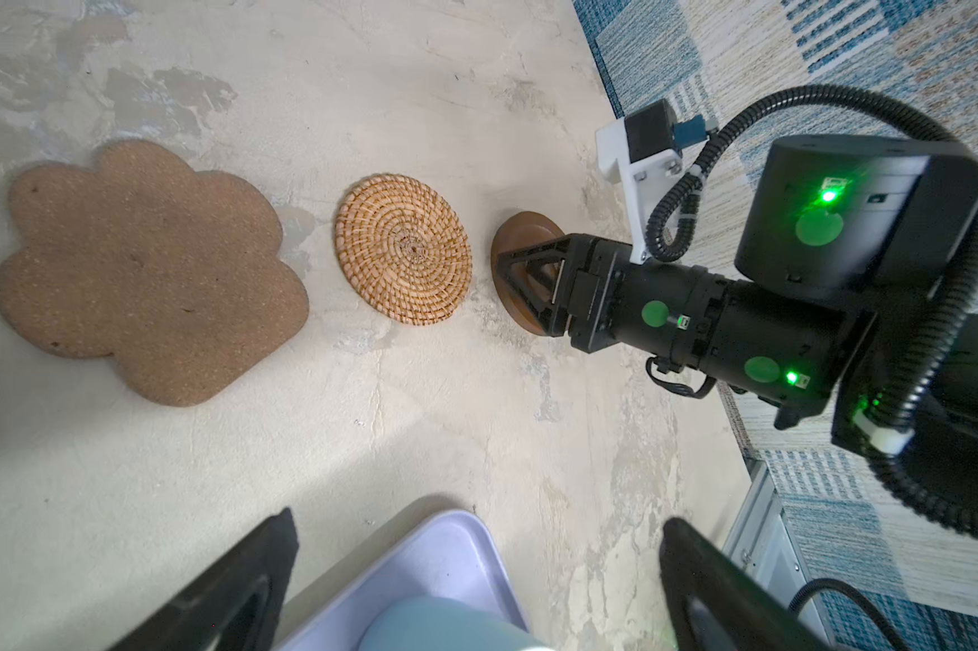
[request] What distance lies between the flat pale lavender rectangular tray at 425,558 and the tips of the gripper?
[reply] 6.5 inches.
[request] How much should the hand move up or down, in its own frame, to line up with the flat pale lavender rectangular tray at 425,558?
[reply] 5.4 inches down.
